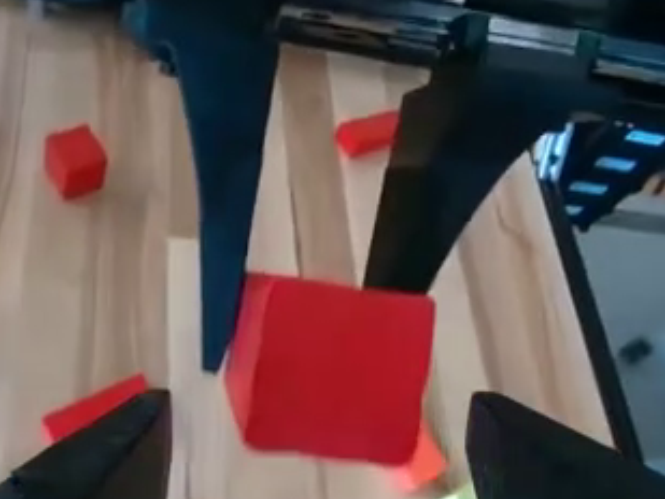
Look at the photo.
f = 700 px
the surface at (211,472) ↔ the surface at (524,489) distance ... 0.327 meters
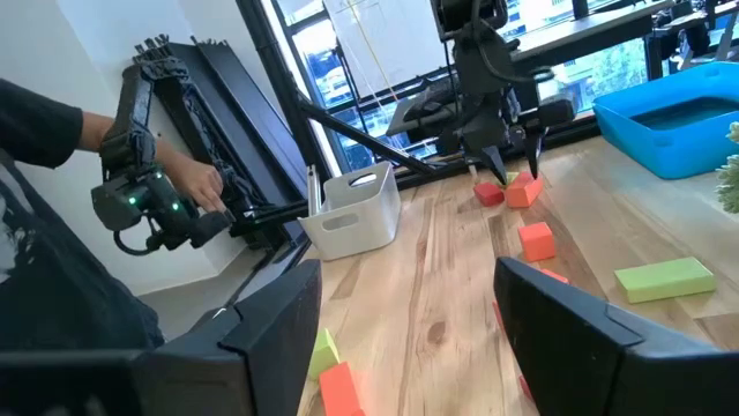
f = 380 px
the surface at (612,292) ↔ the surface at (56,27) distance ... 2.750 meters
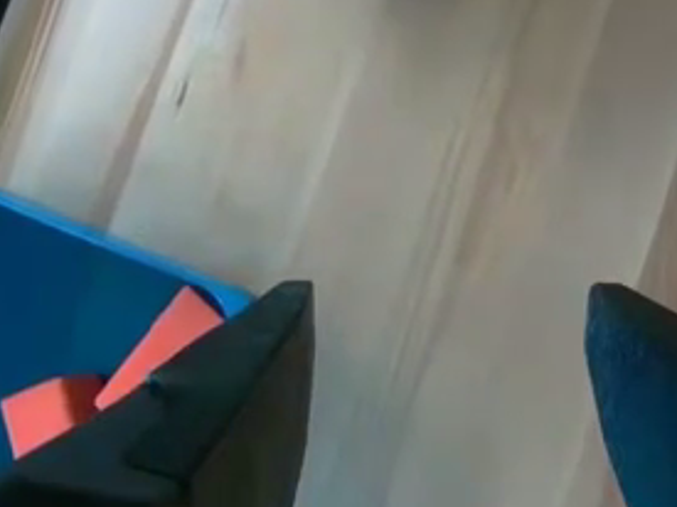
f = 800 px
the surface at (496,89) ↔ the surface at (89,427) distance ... 0.277 meters
